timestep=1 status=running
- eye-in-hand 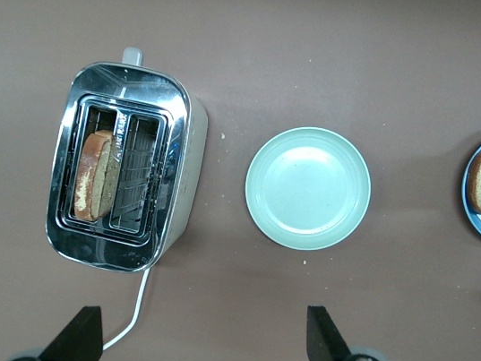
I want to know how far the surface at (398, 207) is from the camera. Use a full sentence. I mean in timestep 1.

The surface at (398, 207) appears at a camera distance of 58.1 cm.

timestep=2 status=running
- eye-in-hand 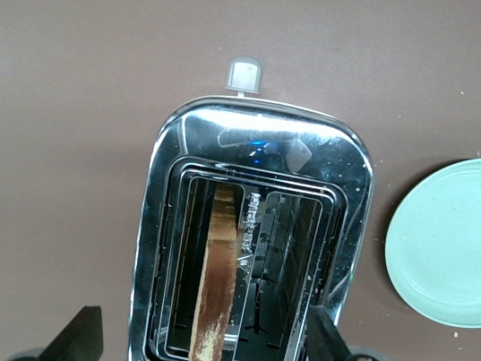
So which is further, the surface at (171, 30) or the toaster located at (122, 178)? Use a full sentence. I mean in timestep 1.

Seen from the camera, of the surface at (171, 30) and the toaster located at (122, 178) the further one is the surface at (171, 30).

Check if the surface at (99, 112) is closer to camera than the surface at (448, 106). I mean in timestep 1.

yes

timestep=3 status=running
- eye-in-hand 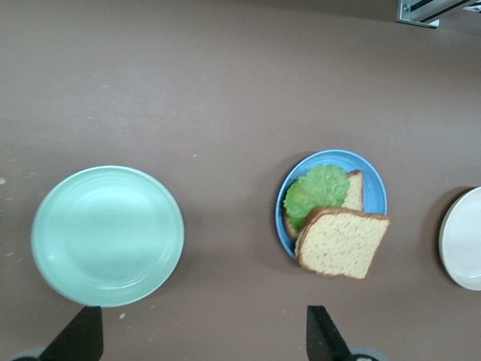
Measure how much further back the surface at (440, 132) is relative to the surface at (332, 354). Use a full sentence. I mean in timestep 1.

Along the optical axis, the surface at (440, 132) lies beyond the surface at (332, 354) by 45.6 cm.

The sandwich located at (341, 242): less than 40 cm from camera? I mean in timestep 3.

no

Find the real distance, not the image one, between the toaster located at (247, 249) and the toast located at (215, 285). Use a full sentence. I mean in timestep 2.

Between the toaster located at (247, 249) and the toast located at (215, 285), the distance is 4.5 cm.

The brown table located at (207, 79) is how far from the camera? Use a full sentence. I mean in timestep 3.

The camera's distance to the brown table located at (207, 79) comes out to 51.9 cm.

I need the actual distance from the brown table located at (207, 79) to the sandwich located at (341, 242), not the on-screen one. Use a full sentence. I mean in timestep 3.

Taking depth into account, the brown table located at (207, 79) and the sandwich located at (341, 242) are 32.1 cm apart.

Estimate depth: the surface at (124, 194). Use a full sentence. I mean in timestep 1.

The camera is separated from the surface at (124, 194) by 44.4 cm.

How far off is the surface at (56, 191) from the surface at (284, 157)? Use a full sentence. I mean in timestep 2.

distance from the surface at (284, 157) to the surface at (56, 191) is roughly 33.6 cm

